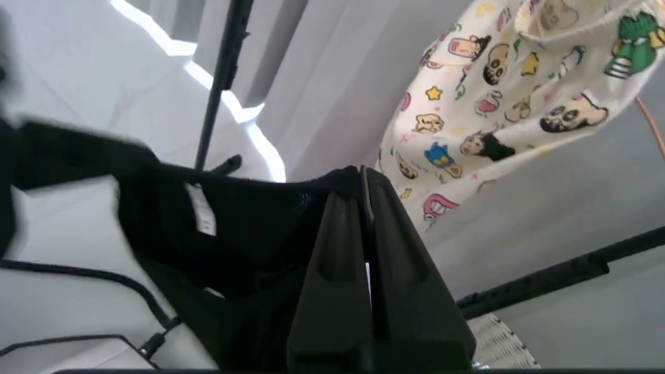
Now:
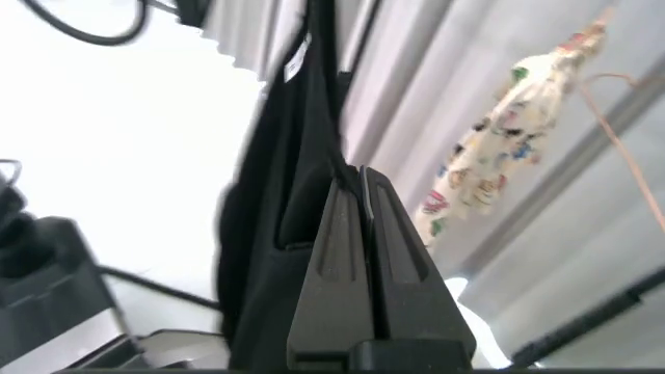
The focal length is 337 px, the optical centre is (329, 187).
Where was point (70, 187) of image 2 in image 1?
out of view
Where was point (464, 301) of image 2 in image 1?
hidden
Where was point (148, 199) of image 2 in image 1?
out of view
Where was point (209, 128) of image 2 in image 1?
[54, 25]
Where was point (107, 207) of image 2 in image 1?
out of view
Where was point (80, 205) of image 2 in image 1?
out of view
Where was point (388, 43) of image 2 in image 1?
out of view
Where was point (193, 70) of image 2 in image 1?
out of view
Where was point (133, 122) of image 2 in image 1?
out of view
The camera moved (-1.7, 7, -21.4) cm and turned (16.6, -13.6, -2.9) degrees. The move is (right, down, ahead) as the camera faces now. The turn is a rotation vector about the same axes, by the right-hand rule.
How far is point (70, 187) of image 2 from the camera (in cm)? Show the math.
Same point in image 1: out of view, so can't triangulate
Estimated depth: about 117.7 cm
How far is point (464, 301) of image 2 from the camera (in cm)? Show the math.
Same point in image 1: hidden, so can't triangulate
Estimated depth: about 121.1 cm
